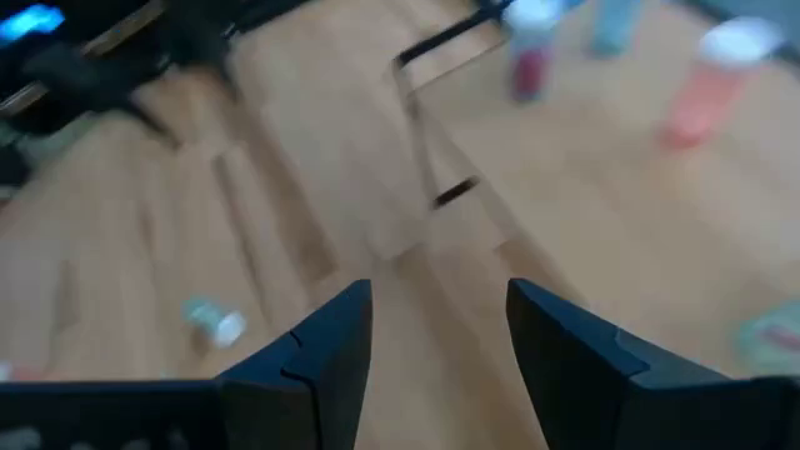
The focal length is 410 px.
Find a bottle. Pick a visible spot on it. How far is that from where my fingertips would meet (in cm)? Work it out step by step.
Where the fingertips would meet: pixel (447, 294), depth ≈ 10.9 cm
Bottle: pixel (740, 41), depth ≈ 18.3 cm
Forward = object depth − fingertip depth = 18.3 − 10.9 = 7.4 cm
Right of the fingertips ≈ 14.1 cm
Down from the fingertips ≈ -10.2 cm
Distance = √(forward² + right² + down²) = √(7.4² + 14.1² + (-10.2)²) = 18.9 cm
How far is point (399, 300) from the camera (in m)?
0.375
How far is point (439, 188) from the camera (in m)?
0.426
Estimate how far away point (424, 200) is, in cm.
42.2
